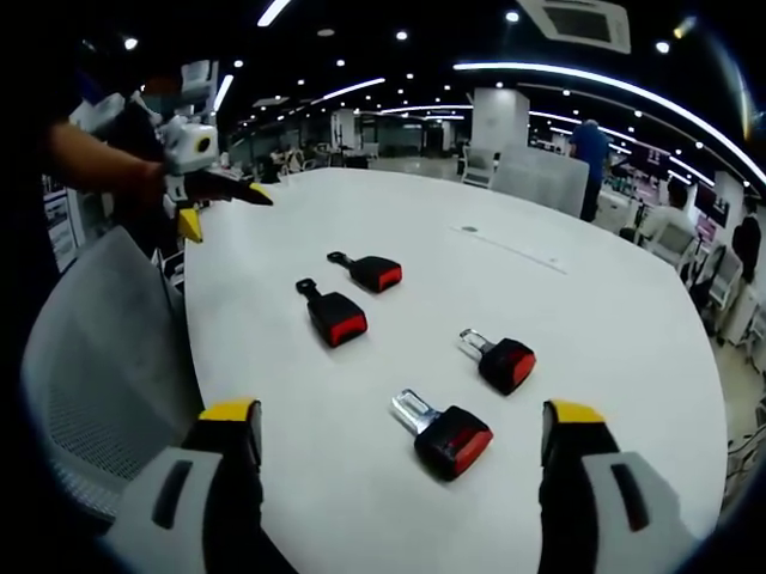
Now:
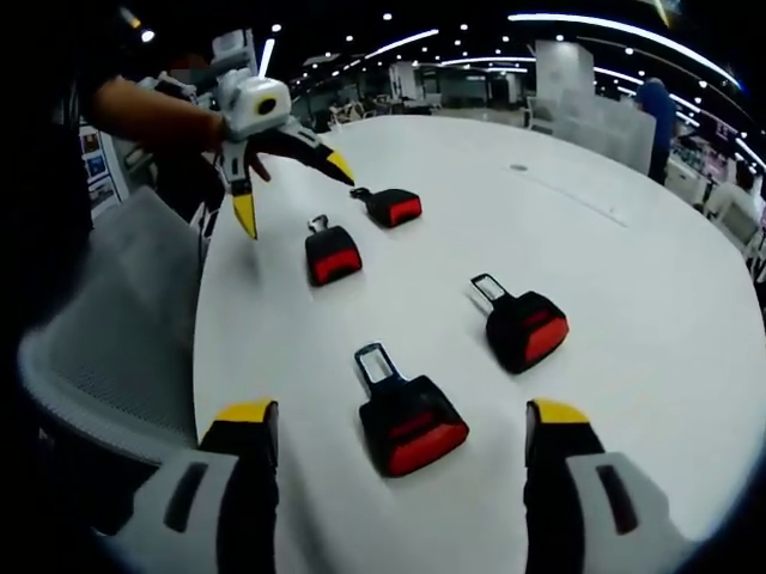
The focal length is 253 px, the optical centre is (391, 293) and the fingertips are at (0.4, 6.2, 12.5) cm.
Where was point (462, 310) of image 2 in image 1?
[456, 357]
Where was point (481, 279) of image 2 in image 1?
[467, 333]
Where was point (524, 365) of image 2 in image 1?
[511, 389]
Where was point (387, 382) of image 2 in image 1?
[426, 415]
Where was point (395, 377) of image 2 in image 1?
[431, 411]
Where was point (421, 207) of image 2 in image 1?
[401, 274]
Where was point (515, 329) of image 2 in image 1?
[502, 365]
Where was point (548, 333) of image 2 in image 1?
[524, 364]
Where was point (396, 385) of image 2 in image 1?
[435, 416]
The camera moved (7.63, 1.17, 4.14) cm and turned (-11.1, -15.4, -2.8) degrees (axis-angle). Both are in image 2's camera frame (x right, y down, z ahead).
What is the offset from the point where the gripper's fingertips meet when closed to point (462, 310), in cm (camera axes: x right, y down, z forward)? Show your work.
In image 1: (456, 357)
Lens distortion: small
Corrected for the turn = (456, 357) rotated by (11.1, 15.4, 2.8) degrees = (530, 316)
Shift in x = 530 − 462 = 68 px
Pixels from centre = 530 − 391 = 139 px
Depth = (focal length × move right − pixels from centre × move ahead) / shift = (253 × 7.63 − 139 × 4.14) / 68 = (1930.39 − 575.46) / 68 = 1354.93 / 68 = 19.9 cm
Right of the camera ≈ 5.8 cm
Down from the camera ≈ 1.4 cm
Offset = (right, down, depth) − fingertips = (5.8, 1.4, 19.9) − (0.4, 6.2, 12.5) = (5.4, -4.8, 7.4) cm
Is that point where the fingertips would close? no
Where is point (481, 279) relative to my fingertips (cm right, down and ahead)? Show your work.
In image 1: (467, 333)
Lens distortion: small
Corrected for the turn = (467, 333) rotated by (11.1, 15.4, 2.8) degrees = (547, 291)
Shift in x = 547 − 481 = 66 px
Pixels from centre = 547 − 391 = 156 px
Depth = (focal length × move right − pixels from centre × move ahead) / shift = (253 × 7.63 − 156 × 4.14) / 66 = (1930.39 − 645.84) / 66 = 1284.55 / 66 = 19.5 cm
Right of the camera ≈ 7.2 cm
Down from the camera ≈ -1.1 cm
Offset = (right, down, depth) − fingertips = (7.2, -1.1, 19.5) − (0.4, 6.2, 12.5) = (6.8, -7.3, 7.0) cm
Is that point where the fingertips would close? no
